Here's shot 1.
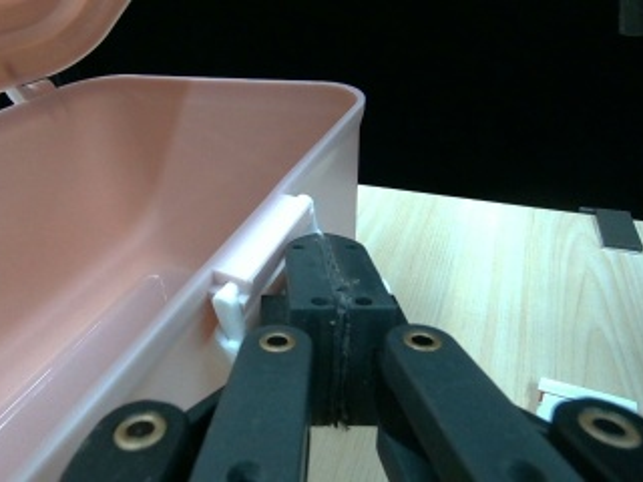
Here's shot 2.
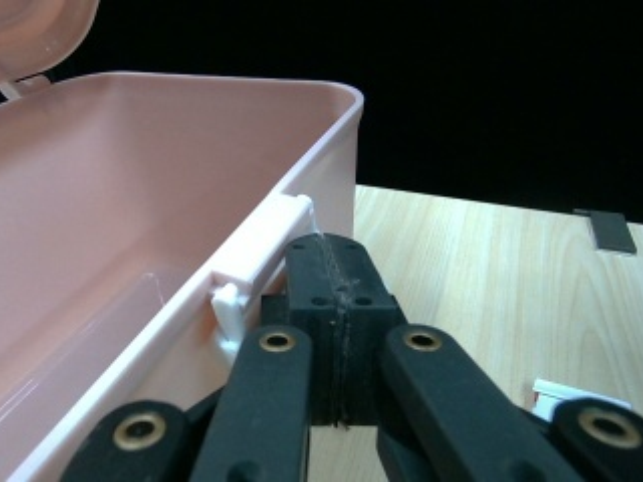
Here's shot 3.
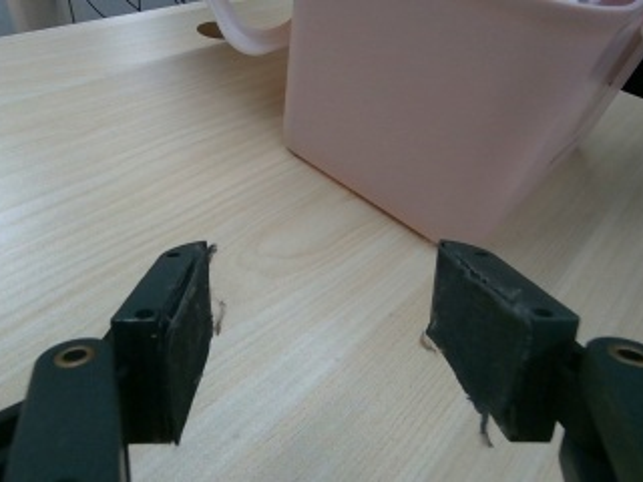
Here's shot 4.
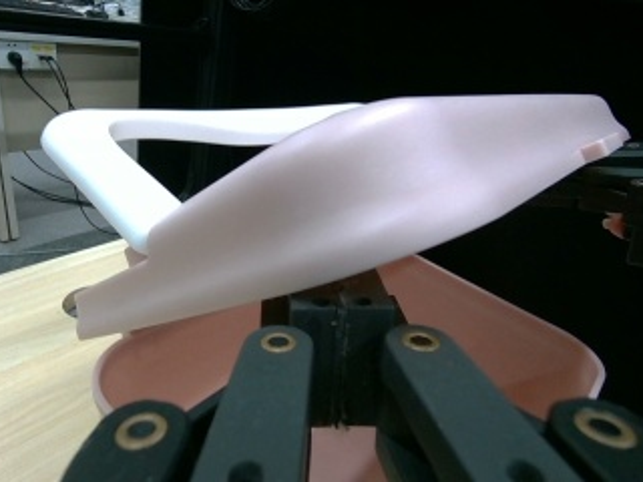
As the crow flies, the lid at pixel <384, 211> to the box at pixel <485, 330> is 23.0 cm.
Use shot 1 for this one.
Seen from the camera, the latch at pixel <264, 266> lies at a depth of 8.2 cm.
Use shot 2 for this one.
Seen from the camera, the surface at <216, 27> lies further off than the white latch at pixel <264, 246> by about 73.5 cm.
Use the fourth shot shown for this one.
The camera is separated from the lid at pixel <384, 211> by 7.8 cm.
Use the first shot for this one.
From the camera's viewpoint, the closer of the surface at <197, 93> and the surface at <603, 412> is the surface at <603, 412>.
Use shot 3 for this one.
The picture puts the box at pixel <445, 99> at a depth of 20.1 cm.
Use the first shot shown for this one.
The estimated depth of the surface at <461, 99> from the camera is 71.4 cm.
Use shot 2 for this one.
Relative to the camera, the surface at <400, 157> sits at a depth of 80.8 cm.
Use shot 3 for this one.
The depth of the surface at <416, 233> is 25.8 cm.
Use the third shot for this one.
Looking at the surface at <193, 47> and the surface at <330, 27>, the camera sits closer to the surface at <330, 27>.
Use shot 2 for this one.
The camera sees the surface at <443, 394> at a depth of 5.8 cm.
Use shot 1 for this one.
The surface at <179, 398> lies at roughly 7.7 cm from the camera.
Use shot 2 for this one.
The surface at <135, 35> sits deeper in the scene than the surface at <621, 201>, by 20.7 cm.
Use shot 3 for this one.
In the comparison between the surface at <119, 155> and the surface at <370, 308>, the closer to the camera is the surface at <370, 308>.
